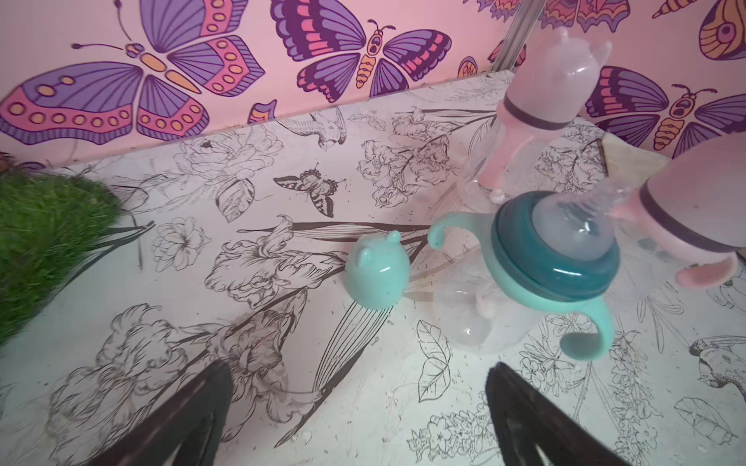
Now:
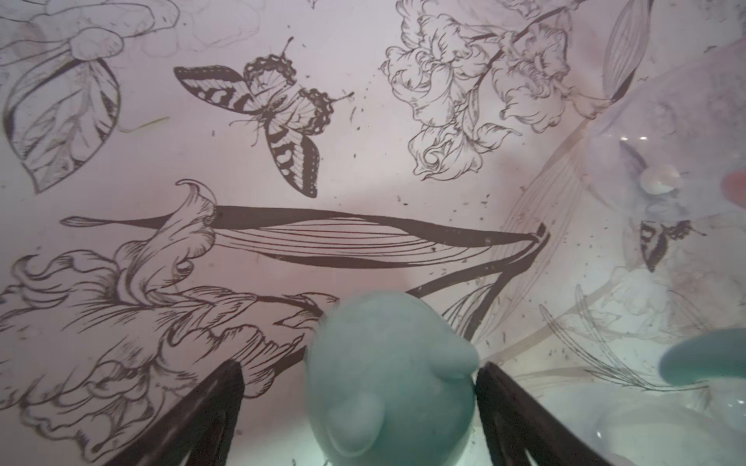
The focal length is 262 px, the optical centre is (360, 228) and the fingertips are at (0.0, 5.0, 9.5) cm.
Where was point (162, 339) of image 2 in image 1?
[276, 268]
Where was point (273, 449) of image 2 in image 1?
[323, 307]
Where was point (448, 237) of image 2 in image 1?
[394, 228]
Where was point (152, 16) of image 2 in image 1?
[264, 162]
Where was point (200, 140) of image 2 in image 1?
[285, 201]
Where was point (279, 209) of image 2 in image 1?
[318, 222]
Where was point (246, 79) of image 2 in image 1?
[301, 179]
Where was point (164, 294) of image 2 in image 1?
[276, 253]
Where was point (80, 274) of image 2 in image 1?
[245, 248]
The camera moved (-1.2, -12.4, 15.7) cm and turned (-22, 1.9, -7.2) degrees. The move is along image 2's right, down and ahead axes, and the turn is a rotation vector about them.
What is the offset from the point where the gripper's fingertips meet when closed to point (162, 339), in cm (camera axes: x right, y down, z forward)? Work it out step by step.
Same point in image 1: (276, 268)
Lens distortion: small
Corrected for the turn = (276, 268) rotated by (22, -1.9, 7.2) degrees = (266, 154)
Parallax in y = 154 - 339 = -185 px
Pixels from centre = 154 - 228 = -74 px
Depth = (focal length * move down - pixels from centre * move ahead) / parallax = (262 * (-12.4) - (-74) * 15.7) / (-185) = (-3248.8 - (-1161.8)) / (-185) = -2087 / (-185) = 11.3 cm
Right of the camera: about -8.6 cm
Down from the camera: about 4.5 cm
Offset = (right, down, depth) - fingertips = (-8.6, 4.5, 11.3) - (0.0, 5.0, 9.5) = (-8.6, -0.5, 1.8) cm
Is that point where the fingertips would close? no
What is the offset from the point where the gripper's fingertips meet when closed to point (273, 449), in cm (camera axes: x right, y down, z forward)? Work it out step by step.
Same point in image 1: (323, 307)
Lens distortion: small
Corrected for the turn = (323, 307) rotated by (22, -1.9, 7.2) degrees = (312, 199)
Parallax in y = 199 - 449 = -250 px
Pixels from centre = 199 - 228 = -29 px
Depth = (focal length * move down - pixels from centre * move ahead) / parallax = (262 * (-12.4) - (-29) * 15.7) / (-250) = (-3248.8 - (-455.3)) / (-250) = -2793.5 / (-250) = 11.2 cm
Right of the camera: about -3.7 cm
Down from the camera: about 8.9 cm
Offset = (right, down, depth) - fingertips = (-3.7, 8.9, 11.2) - (0.0, 5.0, 9.5) = (-3.7, 3.9, 1.7) cm
Is that point where the fingertips would close? no
